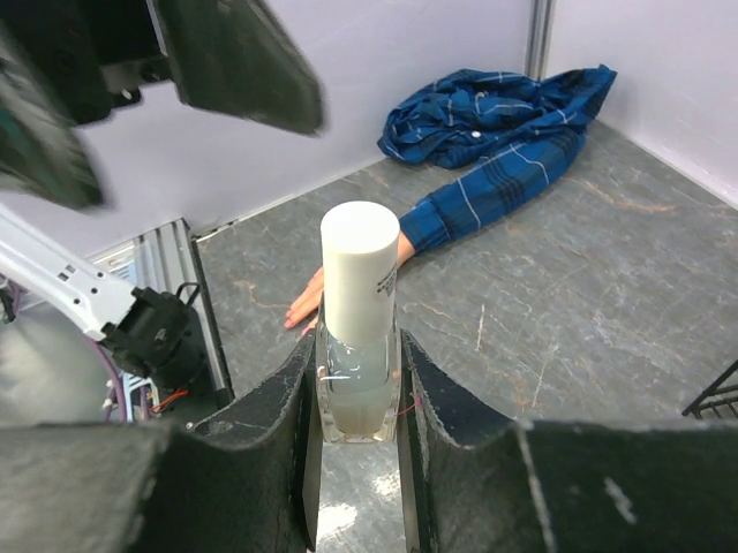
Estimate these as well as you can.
Could you check which is nearer to the camera, pixel (391, 385) or pixel (233, 154)? Answer: pixel (391, 385)
Could you check which is nearer to the camera, the bottle located at (359, 392) or pixel (385, 37)? Answer: the bottle located at (359, 392)
Could you check which is nearer to the camera, pixel (526, 257) or pixel (473, 142)? Answer: pixel (526, 257)
